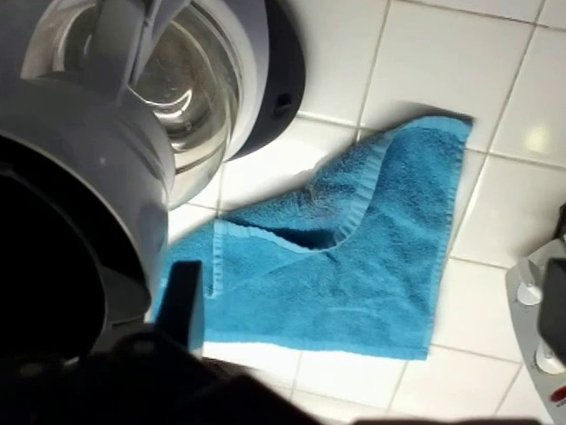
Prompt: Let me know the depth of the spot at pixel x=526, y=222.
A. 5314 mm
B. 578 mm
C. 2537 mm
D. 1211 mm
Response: B

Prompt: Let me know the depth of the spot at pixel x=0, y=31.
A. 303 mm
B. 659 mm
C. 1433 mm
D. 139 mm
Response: A

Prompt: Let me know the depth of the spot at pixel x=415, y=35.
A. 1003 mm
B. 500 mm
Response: B

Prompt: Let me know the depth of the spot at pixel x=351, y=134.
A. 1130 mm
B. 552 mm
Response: B

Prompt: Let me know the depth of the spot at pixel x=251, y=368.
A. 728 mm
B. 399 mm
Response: A

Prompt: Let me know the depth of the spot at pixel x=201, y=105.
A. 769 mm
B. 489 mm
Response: B

